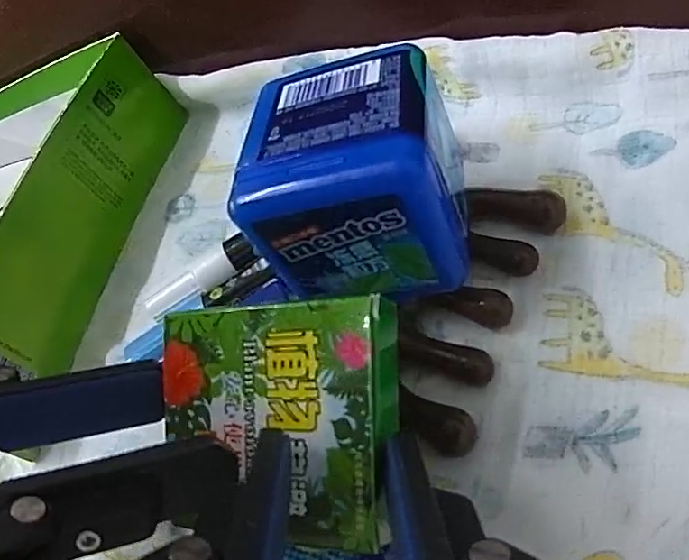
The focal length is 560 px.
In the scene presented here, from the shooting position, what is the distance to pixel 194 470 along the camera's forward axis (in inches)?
4.30

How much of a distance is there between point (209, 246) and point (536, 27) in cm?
16.3

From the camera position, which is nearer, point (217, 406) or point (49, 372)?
point (217, 406)

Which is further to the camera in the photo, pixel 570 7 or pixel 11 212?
pixel 11 212

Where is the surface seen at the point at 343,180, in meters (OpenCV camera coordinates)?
(0.000, -0.023, 0.127)

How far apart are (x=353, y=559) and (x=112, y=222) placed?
20.1cm

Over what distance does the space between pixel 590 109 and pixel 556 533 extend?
0.151 meters

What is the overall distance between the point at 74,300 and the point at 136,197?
0.064 m

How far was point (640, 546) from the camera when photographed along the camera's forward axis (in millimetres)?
117

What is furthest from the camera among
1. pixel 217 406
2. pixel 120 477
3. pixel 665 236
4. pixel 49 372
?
pixel 49 372

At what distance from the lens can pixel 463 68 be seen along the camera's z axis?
8.19 inches

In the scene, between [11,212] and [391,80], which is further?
[11,212]

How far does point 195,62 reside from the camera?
26.7 cm

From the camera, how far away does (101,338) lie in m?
0.236

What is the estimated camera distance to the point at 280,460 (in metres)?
0.105

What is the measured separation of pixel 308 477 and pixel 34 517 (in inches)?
2.41

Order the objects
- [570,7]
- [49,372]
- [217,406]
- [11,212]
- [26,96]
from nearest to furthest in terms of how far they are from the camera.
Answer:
[217,406] → [570,7] → [11,212] → [49,372] → [26,96]

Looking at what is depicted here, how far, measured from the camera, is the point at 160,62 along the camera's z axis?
27.4cm

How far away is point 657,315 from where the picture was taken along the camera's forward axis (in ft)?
0.480

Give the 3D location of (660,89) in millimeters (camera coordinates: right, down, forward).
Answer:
(114, -70, 169)

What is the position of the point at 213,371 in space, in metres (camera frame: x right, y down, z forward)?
(-0.033, 0.022, 0.133)

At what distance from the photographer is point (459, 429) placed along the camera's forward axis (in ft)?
0.480

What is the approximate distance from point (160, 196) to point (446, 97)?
0.490 feet
